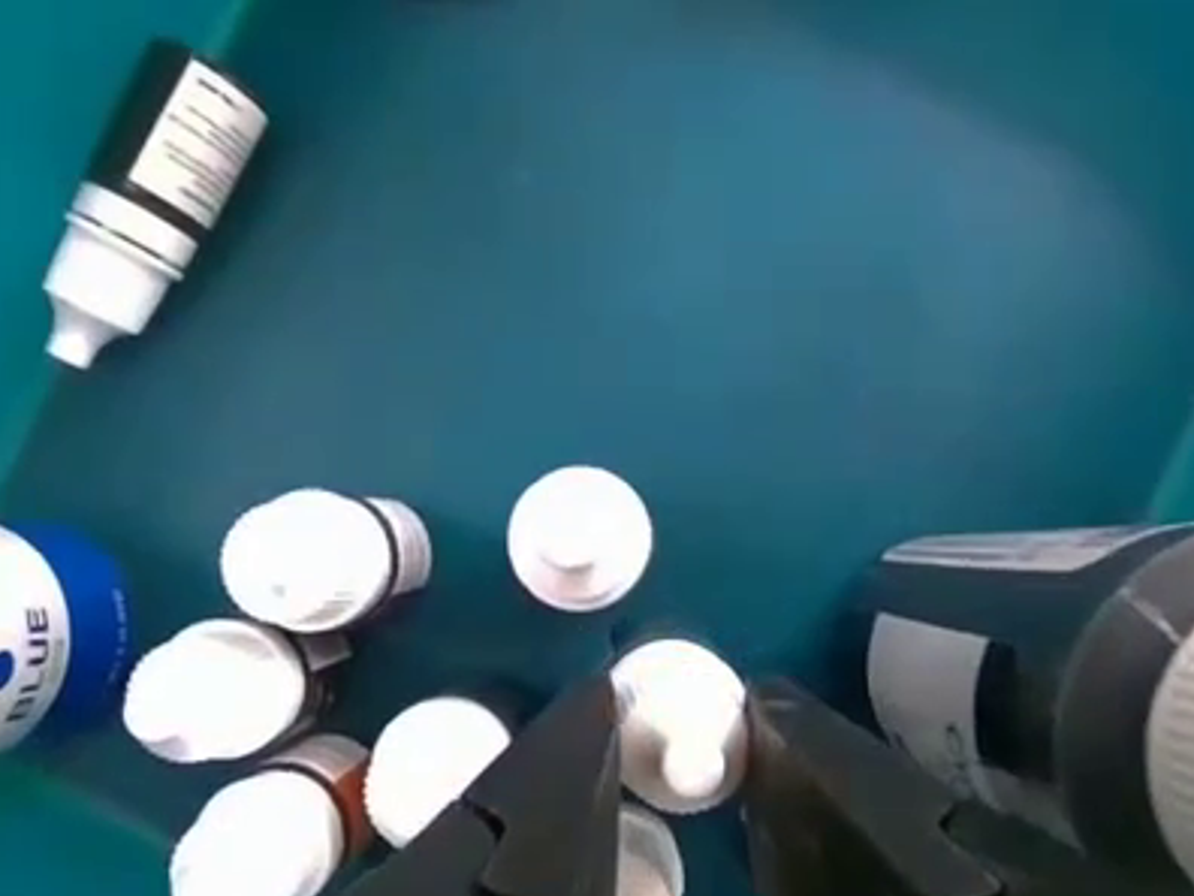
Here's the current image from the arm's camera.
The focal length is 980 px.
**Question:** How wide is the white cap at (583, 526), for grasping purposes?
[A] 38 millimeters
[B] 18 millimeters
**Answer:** [B]

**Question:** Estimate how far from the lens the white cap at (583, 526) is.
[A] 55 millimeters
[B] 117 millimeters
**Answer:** [B]

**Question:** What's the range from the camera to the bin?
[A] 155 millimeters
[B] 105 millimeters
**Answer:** [A]

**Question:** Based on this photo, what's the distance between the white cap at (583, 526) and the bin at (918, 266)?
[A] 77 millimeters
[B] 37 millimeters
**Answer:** [A]

